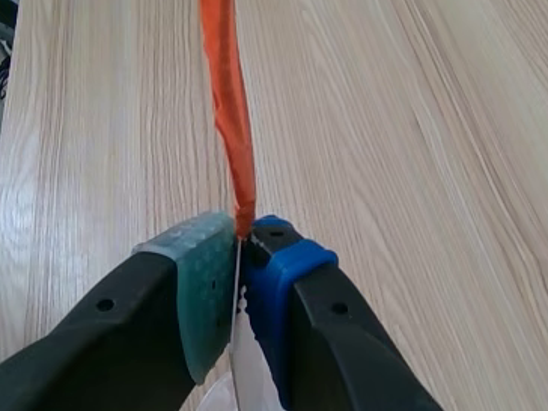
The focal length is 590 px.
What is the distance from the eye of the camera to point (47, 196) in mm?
472

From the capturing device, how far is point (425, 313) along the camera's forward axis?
1.222 feet

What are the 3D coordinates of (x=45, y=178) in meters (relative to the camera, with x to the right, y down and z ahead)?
(-0.184, -0.022, 0.483)

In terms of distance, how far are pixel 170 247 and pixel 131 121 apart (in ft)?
1.385

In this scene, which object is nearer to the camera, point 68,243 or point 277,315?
point 277,315

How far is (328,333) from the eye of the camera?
0.083 metres

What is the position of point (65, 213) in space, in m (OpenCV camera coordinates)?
(-0.161, 0.006, 0.460)

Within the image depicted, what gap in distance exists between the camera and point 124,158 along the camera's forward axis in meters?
0.484

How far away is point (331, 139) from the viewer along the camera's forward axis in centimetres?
46.7

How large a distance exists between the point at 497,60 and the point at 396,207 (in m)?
0.173

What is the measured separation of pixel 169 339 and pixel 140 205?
363 mm

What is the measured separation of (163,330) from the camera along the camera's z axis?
3.86 inches

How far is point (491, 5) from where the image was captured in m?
0.531

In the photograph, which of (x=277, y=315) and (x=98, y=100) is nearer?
(x=277, y=315)

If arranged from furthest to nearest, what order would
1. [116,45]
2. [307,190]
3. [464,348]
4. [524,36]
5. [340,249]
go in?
[116,45], [524,36], [307,190], [340,249], [464,348]

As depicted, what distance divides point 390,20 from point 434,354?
0.318 meters

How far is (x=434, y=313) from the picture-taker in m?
0.371

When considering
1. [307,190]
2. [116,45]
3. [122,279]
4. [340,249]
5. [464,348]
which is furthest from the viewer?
[116,45]

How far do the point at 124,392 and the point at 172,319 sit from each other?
1.7 centimetres

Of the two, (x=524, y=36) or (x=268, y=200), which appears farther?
(x=524, y=36)

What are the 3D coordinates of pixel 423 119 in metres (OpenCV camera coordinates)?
(0.119, -0.068, 0.465)

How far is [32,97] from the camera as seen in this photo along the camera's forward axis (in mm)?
542
